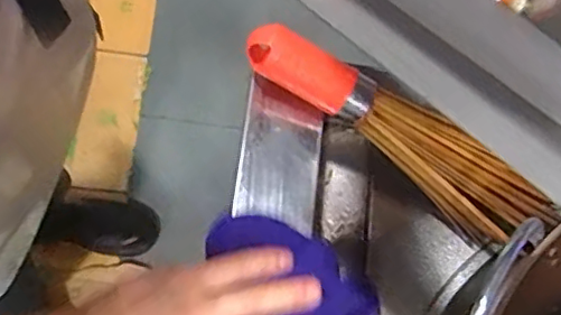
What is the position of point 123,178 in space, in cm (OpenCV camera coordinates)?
(-32.7, 4.4, 138.7)

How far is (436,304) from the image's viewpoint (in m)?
0.589

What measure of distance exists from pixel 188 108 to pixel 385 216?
88.4 cm

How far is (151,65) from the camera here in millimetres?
1486

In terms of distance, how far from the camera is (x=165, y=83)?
4.831ft

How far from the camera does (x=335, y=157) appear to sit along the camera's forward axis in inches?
26.24

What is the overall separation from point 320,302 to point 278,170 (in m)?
0.121

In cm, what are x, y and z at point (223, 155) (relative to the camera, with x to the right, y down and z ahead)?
(-12.2, -0.5, 142.7)

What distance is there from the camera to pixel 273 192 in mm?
561

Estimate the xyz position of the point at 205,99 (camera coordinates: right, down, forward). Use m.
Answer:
(-0.166, -0.129, 1.473)

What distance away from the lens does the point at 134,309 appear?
0.491 meters

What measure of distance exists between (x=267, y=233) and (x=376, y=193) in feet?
0.546

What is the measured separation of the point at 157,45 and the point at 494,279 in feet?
3.954

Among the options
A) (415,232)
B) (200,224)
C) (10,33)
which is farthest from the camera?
(200,224)

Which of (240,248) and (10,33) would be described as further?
(240,248)

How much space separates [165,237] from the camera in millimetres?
1355

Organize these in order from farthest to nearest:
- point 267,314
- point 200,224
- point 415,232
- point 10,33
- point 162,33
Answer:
point 162,33 → point 200,224 → point 415,232 → point 267,314 → point 10,33

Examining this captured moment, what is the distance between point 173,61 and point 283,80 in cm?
96.7

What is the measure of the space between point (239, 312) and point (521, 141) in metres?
0.292

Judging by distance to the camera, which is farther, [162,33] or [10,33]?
[162,33]

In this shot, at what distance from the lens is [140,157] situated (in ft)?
4.622

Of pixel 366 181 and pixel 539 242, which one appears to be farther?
pixel 366 181

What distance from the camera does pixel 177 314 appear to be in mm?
494
